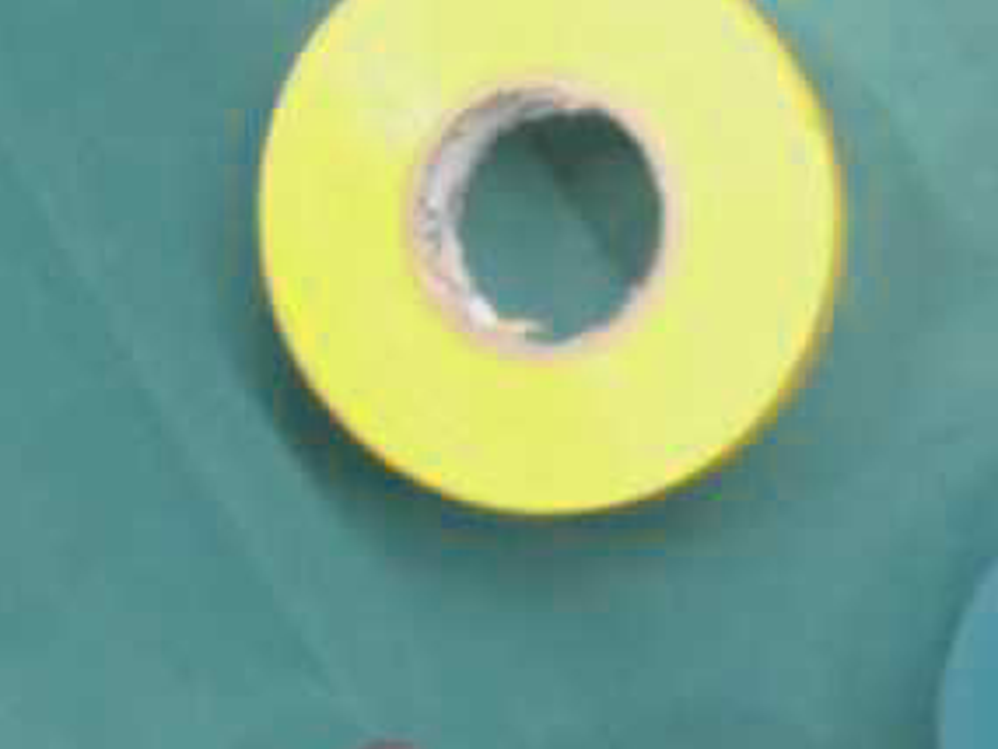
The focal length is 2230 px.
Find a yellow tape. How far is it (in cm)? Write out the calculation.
Position in the image: (502, 22)
Edge pixels: (260, 215), (842, 215)
Span in the image = 842 − 260 = 582 px
Actual span ≈ 7.6 cm
Distance from the camera = focal length × actual span ÷ span in the image = 2230 × 7.6 ÷ 582 = 29.1 cm
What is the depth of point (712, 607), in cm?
30.9
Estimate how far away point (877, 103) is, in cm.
29.9
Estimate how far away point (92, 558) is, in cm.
31.8
